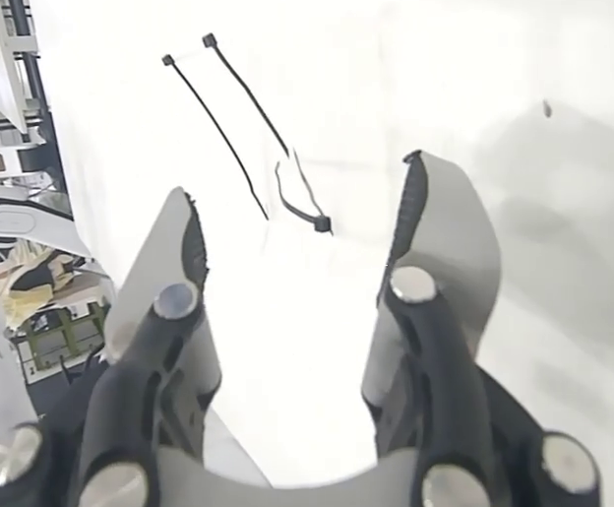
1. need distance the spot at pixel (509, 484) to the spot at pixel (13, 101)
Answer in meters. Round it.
The 3D distance between the spot at pixel (509, 484) and the spot at pixel (13, 101) comes to 2.00 m.
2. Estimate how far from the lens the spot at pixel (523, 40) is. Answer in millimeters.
The spot at pixel (523, 40) has a depth from the camera of 104 mm.
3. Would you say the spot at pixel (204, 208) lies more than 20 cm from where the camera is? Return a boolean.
true
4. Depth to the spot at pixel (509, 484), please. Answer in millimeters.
The z-distance from the camera to the spot at pixel (509, 484) is 71 mm.
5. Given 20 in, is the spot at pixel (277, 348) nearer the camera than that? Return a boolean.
true
